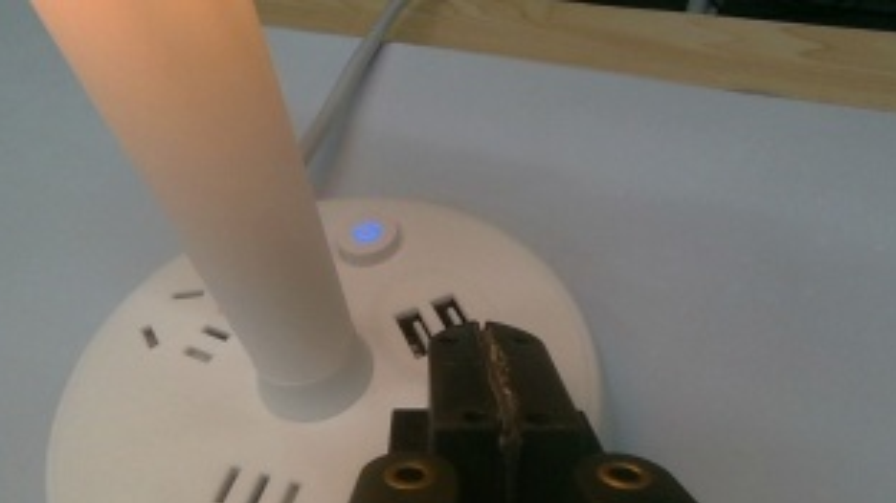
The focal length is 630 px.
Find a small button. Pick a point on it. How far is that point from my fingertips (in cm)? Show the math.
Where the fingertips would meet: at (467, 380), depth ≈ 11.2 cm
Small button: at (371, 240), depth ≈ 14.9 cm
Ahead = object depth - fingertip depth = 14.9 - 11.2 = 3.7 cm
Right of the fingertips ≈ -2.0 cm
Down from the fingertips ≈ -3.1 cm
Total distance = √(ahead² + right² + down²) = √(3.7² + (-2.0)² + (-3.1)²) = 5.2 cm
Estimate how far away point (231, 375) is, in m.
0.132
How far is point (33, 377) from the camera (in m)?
0.177
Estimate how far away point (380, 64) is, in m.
0.262
